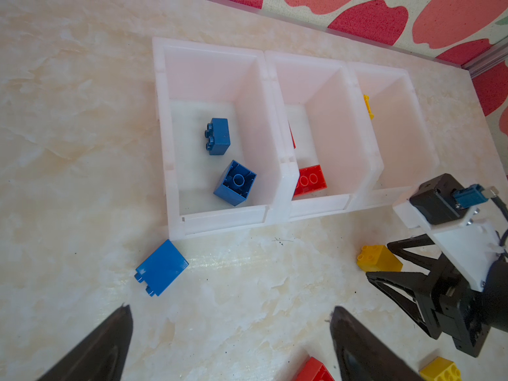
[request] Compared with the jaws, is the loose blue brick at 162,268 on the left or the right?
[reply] Left
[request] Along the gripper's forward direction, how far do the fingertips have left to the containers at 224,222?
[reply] Roughly 133 millimeters
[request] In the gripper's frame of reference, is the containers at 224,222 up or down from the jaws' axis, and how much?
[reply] 44 millimeters down
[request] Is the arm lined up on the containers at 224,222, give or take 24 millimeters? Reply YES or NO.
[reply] NO
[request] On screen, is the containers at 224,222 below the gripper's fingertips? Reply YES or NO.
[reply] NO
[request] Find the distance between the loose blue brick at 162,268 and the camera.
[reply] Roughly 210 millimeters
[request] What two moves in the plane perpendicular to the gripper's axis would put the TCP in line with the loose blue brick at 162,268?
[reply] 63 millimeters to the left / 68 millimeters down
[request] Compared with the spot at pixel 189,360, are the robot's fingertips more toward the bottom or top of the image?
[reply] Top
